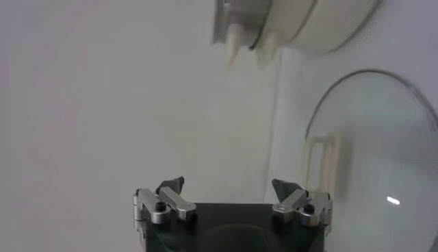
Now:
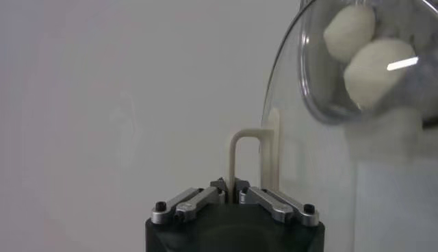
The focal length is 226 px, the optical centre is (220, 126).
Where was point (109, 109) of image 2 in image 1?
[76, 48]
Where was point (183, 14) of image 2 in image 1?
out of view
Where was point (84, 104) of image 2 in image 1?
[54, 42]
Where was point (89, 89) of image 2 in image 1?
[58, 29]
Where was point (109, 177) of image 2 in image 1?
[79, 103]
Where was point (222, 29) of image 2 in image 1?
out of view
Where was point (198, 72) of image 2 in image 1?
[150, 19]
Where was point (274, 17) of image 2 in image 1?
out of view
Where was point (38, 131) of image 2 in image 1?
[15, 64]
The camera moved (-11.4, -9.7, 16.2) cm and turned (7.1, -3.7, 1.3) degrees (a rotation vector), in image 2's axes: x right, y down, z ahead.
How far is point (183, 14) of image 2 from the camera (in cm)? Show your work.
In image 1: out of view, so can't triangulate
Estimated depth ≈ 53.4 cm
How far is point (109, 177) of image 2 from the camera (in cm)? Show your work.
In image 1: (79, 103)
Lens distortion: small
With the camera's turn undone = (79, 103) rotated by (-7.1, 3.7, -1.3) degrees = (99, 134)
Disparity in y = 134 − 177 = -43 px
Pixels from centre = 134 − 126 = 8 px
Depth = (focal length × move down − pixels from centre × move ahead) ÷ disparity = (226 × (-9.7) − 8 × 16.2) ÷ (-43) = (-2192.2 − 129.6) ÷ (-43) = -2321.8 ÷ (-43) = 54.0 cm
